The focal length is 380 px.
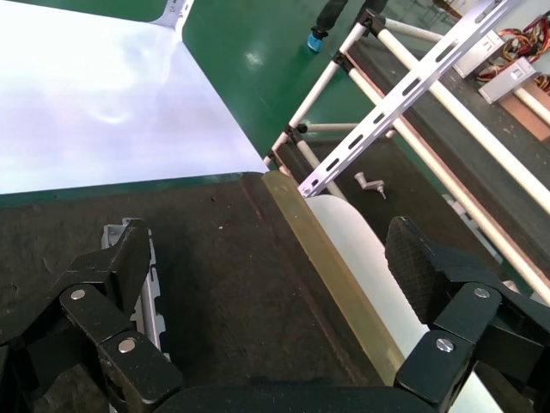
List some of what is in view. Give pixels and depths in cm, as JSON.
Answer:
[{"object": "tray", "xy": [223, 259], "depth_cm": 31.7}]

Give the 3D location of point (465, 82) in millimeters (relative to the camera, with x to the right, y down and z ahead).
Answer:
(621, -408, 1276)

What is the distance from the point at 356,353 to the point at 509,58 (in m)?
1.331

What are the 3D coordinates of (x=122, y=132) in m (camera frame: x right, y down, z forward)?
(-0.203, -0.098, 0.482)

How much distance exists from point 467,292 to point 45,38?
0.608m

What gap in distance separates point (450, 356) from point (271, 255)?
26.5cm

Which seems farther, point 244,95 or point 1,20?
point 244,95

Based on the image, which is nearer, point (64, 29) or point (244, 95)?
point (64, 29)

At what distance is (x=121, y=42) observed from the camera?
24.09 inches

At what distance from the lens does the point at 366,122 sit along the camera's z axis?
0.481 m

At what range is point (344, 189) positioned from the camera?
1.189 meters

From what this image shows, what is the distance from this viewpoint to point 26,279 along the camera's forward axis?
0.227 metres

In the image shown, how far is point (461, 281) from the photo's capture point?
4.62 inches

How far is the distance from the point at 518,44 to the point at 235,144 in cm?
114.8

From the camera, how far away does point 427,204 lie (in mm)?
1411

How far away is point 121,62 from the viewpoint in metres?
0.577

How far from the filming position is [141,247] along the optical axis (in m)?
0.140
